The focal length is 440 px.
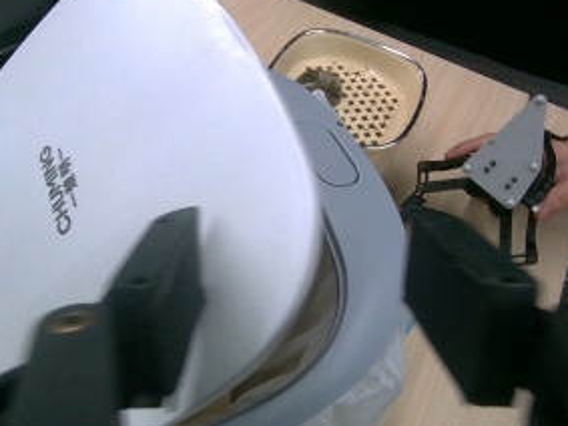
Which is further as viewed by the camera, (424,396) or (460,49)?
(460,49)

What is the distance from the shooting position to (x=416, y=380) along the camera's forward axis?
1.310ft

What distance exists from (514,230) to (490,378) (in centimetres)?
43.6

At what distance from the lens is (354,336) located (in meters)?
0.160

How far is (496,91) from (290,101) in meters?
0.521

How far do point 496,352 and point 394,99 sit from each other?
39.9 cm

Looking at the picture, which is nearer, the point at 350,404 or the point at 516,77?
the point at 350,404

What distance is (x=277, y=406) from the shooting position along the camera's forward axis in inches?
5.72

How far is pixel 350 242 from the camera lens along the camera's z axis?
17.7 cm

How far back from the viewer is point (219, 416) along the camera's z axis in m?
0.143

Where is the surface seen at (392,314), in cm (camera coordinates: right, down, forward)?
(4.2, 3.9, 17.1)

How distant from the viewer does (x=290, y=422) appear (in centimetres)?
14.5

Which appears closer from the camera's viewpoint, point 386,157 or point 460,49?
point 386,157

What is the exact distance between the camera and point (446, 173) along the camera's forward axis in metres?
0.500

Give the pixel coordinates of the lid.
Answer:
[129,163]

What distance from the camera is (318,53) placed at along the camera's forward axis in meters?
0.467

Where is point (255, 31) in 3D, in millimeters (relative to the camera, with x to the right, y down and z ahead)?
(-42, -269, 642)

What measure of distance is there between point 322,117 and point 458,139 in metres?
0.409
